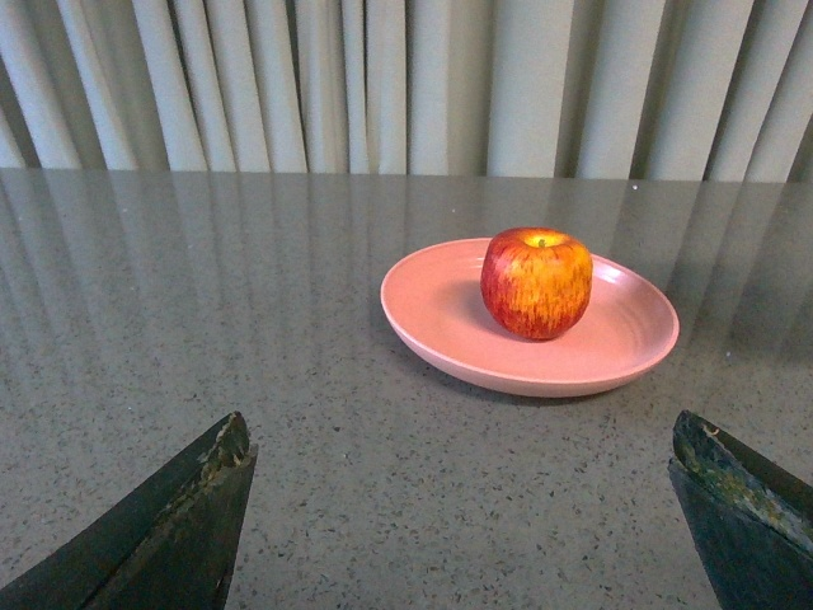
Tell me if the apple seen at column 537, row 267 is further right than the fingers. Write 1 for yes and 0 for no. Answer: 1
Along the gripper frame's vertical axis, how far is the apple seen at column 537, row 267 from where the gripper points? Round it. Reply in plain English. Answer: The up/down offset of the apple seen at column 537, row 267 from the tool axis, in the tool frame, is 6 centimetres down.
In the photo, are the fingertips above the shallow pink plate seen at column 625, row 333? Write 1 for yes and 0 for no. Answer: 0.
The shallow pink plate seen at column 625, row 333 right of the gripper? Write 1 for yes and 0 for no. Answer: 1
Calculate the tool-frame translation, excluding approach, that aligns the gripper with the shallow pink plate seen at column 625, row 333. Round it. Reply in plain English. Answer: Aligning the claw with the shallow pink plate seen at column 625, row 333 in the gripper frame takes 14 centimetres to the right and 11 centimetres down.
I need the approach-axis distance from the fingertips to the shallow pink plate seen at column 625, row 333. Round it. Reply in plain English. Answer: Along the tool axis, the shallow pink plate seen at column 625, row 333 sits beyond the tool tip by 21 centimetres.
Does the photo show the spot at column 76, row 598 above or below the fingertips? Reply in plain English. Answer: The spot at column 76, row 598 appears below the fingertips in the photo.
